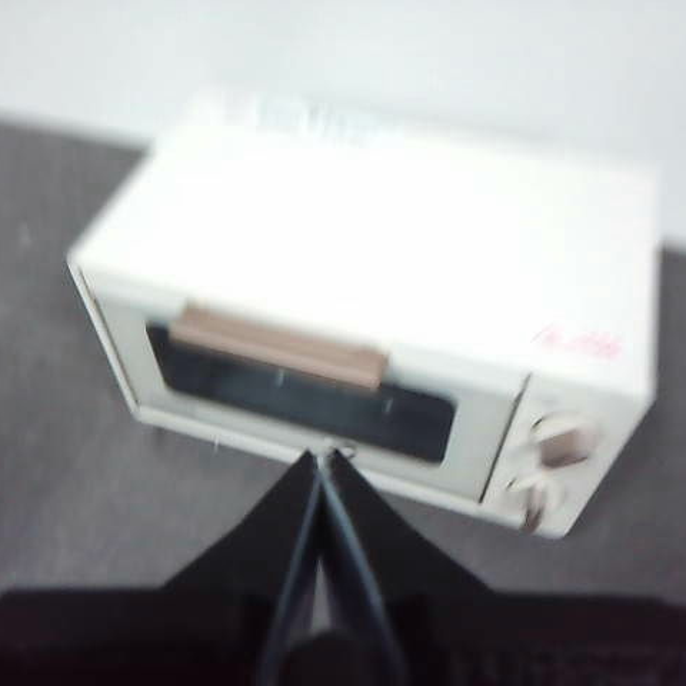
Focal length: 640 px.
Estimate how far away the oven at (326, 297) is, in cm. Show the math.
Actual span ≈ 36.0 cm
Opposite edges: (72, 247), (655, 363)
Span in pixels = √((655 - 72)² + (363 - 247)²) = 594 px
Distance from the camera = focal length × actual span / span in pixels = 640 × 36.0 / 594 = 38.8 cm
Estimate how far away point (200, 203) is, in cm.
44.7
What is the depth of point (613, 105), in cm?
61.5
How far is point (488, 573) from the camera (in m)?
0.49
